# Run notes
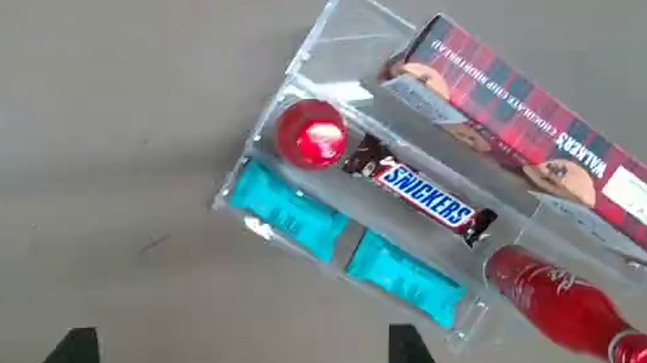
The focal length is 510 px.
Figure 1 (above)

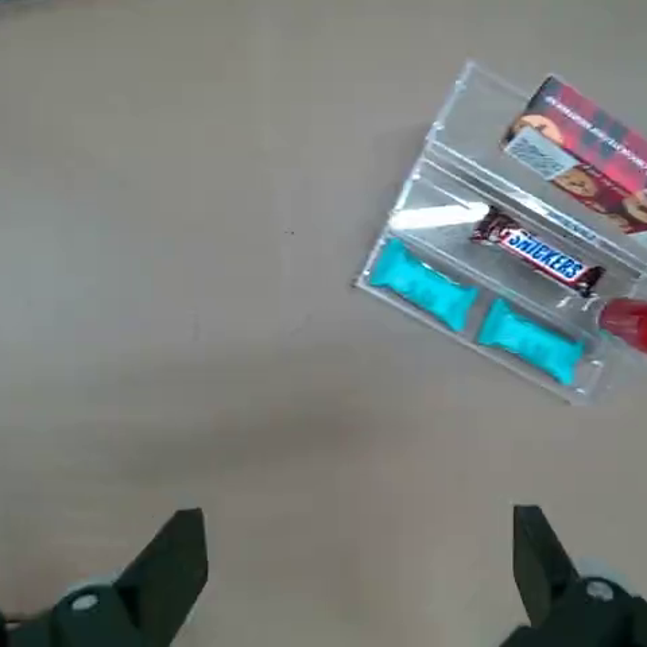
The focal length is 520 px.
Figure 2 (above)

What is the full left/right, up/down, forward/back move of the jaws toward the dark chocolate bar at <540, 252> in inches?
The dark chocolate bar at <540, 252> is 6.2 inches to the right, 3.3 inches up and 15.5 inches forward.

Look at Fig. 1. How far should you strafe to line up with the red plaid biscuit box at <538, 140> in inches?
My estimate is 6.6 inches to the right.

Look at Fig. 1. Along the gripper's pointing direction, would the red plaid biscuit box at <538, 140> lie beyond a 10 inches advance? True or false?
false

